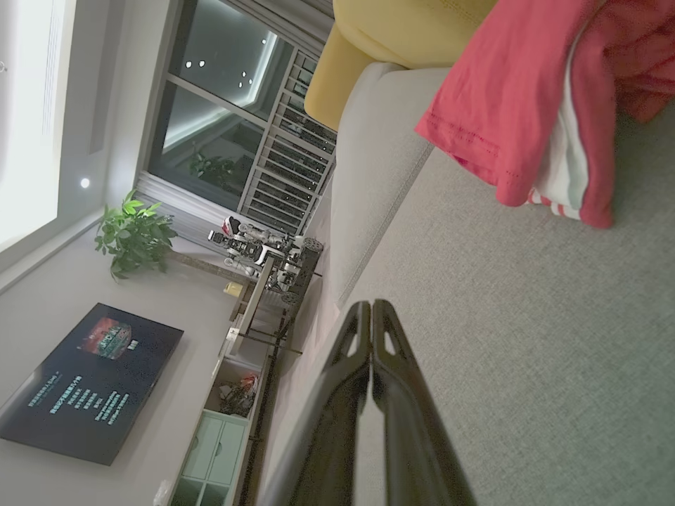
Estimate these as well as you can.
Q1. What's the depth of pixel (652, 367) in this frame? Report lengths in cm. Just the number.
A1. 12.1

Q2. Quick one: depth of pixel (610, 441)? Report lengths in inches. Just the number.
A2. 5.0

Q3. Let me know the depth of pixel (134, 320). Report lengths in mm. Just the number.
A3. 2932

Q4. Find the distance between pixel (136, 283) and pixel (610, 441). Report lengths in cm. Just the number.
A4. 372.4

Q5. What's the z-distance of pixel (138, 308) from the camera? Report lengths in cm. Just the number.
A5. 311.2

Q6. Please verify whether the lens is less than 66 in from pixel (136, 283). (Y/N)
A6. N

